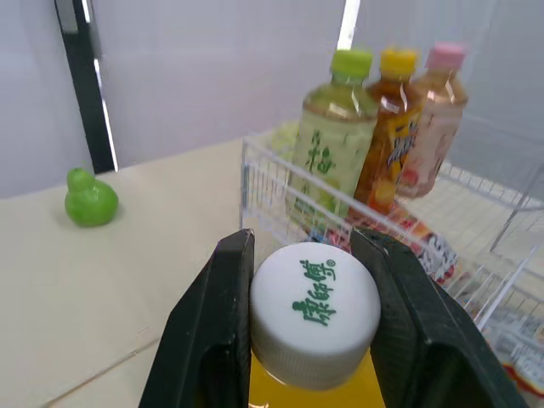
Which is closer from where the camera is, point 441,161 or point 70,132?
point 441,161

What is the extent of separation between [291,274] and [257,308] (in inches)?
0.45

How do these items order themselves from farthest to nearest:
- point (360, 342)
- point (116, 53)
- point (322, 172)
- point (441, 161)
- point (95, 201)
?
point (116, 53) > point (95, 201) > point (441, 161) > point (322, 172) > point (360, 342)

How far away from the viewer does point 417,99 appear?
11.35 inches

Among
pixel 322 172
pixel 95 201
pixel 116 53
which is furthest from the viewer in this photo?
pixel 116 53

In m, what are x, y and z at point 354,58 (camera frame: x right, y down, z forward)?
(0.059, -0.109, 0.244)

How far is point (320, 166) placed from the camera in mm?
280

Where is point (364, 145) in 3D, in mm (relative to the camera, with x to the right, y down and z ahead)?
(75, -50, 277)

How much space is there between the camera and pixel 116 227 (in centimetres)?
51.0

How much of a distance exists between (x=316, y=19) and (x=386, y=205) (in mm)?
767

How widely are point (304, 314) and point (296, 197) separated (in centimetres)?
23.7

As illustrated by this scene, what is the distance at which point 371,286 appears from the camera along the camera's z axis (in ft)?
0.259

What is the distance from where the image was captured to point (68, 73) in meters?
0.636

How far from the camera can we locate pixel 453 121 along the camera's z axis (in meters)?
0.339

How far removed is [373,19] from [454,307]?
41.75 inches

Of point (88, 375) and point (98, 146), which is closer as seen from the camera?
point (88, 375)

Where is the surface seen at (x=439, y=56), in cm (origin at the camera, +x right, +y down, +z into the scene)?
(14.8, -13.4, 29.4)

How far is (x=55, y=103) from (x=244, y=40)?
44.8 cm

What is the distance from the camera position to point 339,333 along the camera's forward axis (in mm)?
69

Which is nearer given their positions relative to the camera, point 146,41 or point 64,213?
point 64,213

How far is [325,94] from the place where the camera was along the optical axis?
0.258m

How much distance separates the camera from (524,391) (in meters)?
0.310

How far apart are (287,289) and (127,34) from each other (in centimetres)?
76.1
